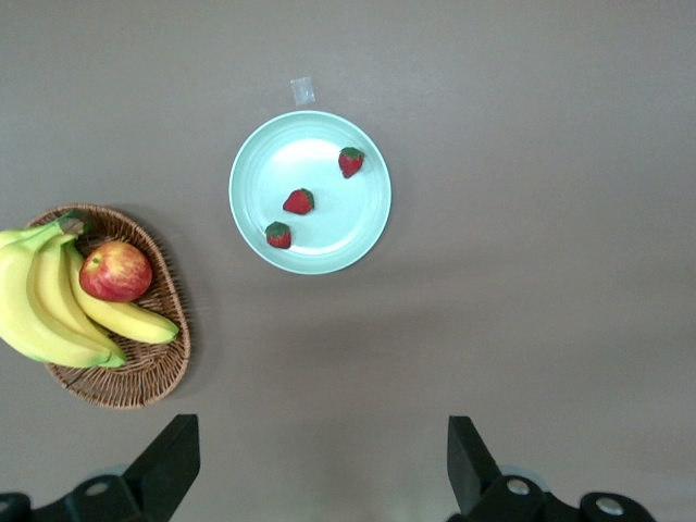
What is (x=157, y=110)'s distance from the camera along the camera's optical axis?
520 millimetres

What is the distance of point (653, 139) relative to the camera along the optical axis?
0.517 metres

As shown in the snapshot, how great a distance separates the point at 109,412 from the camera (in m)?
0.608

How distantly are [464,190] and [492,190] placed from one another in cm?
3.4

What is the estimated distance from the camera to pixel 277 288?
22.22 inches

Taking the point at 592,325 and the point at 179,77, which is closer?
the point at 179,77

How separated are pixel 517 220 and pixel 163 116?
46.5 cm

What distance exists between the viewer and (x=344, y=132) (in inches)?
20.05

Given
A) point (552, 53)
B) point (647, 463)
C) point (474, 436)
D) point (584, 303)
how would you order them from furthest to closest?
point (647, 463) → point (584, 303) → point (552, 53) → point (474, 436)

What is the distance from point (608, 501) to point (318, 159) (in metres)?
0.478

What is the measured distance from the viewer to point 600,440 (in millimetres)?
600

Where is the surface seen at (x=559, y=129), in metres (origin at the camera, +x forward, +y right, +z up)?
(0.516, 0.257, 0.168)

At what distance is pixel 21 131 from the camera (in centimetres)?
52.9

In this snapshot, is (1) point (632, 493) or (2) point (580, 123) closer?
(2) point (580, 123)

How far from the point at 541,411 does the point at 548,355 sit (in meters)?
0.086

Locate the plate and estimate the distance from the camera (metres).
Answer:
(261, 174), 0.526 metres

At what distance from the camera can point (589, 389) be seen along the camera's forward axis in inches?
23.02

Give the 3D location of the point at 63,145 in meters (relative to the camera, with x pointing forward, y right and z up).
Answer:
(0.531, -0.366, 0.153)
